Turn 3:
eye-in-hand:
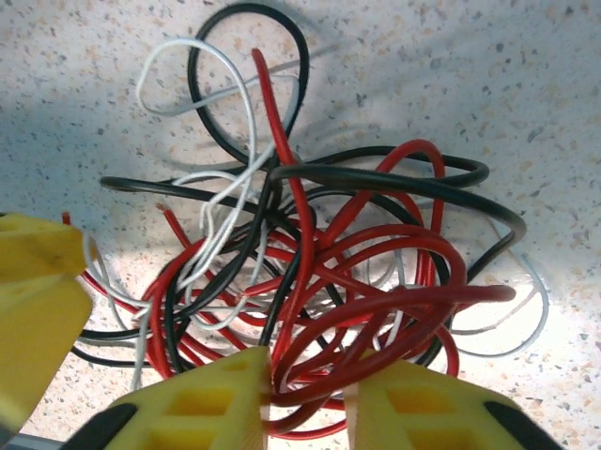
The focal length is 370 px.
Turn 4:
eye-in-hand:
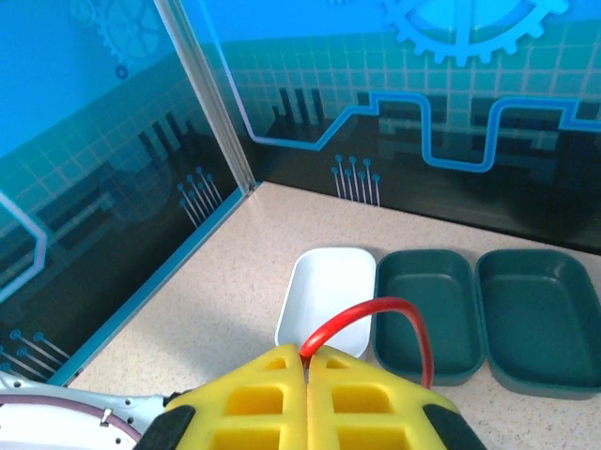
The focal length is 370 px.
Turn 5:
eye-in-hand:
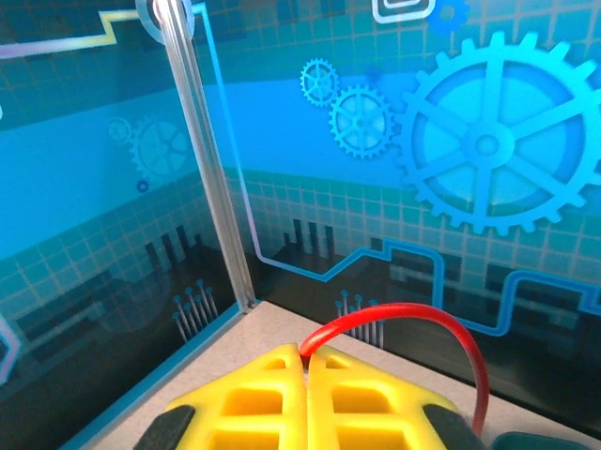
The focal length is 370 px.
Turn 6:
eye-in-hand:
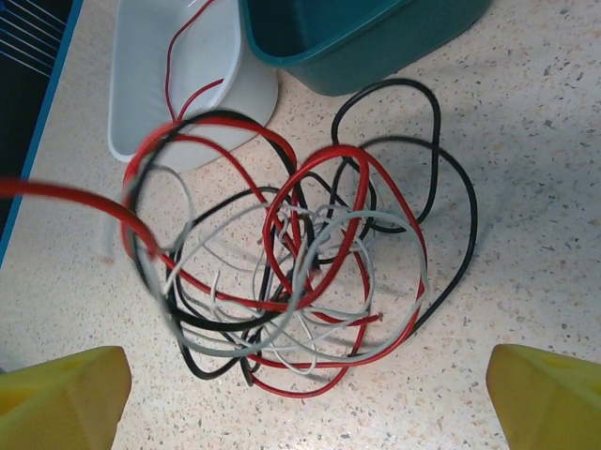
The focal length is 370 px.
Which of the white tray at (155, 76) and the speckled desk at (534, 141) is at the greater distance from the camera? The white tray
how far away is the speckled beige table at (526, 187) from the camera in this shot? 194 millimeters
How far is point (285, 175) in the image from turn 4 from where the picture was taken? 1027 millimeters
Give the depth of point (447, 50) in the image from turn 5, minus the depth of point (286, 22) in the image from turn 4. -203 millimeters
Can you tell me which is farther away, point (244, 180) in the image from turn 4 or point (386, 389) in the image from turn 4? Point (244, 180) in the image from turn 4
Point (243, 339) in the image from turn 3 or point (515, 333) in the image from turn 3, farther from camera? Point (243, 339) in the image from turn 3
